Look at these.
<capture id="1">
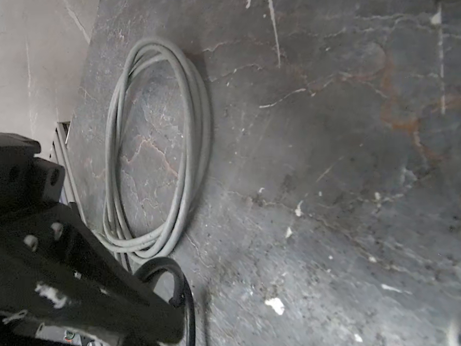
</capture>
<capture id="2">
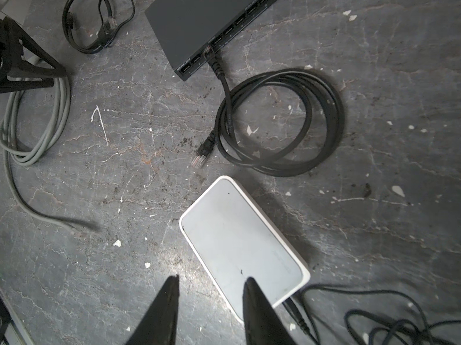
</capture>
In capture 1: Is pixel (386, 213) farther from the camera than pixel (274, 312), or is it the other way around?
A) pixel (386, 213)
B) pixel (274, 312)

B

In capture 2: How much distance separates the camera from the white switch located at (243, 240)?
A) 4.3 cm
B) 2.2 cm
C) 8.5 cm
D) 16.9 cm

D

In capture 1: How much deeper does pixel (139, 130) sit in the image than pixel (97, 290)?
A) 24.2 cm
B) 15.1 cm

A

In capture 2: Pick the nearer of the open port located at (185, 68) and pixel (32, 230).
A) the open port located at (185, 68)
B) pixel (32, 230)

A

